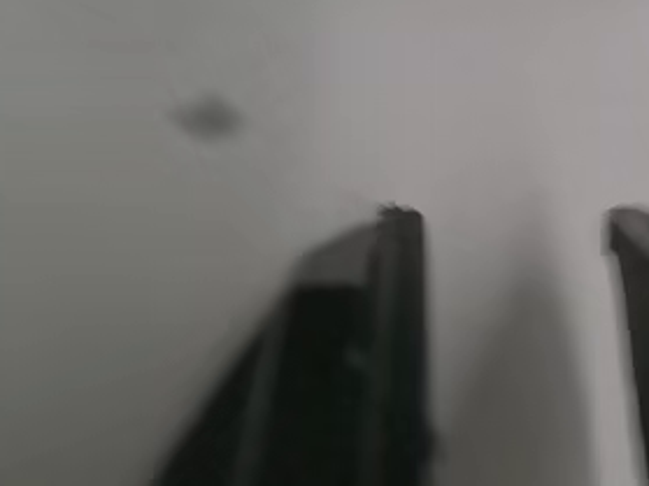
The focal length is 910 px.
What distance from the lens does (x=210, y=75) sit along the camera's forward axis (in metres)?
0.109

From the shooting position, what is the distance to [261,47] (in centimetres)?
11.1

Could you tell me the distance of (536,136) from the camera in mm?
109

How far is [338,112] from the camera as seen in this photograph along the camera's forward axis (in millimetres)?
109

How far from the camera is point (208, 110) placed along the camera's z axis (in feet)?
0.354

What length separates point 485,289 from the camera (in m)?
0.102

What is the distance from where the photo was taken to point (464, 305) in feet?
0.333

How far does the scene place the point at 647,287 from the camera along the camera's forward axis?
0.081m

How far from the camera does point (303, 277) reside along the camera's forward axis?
0.249 ft
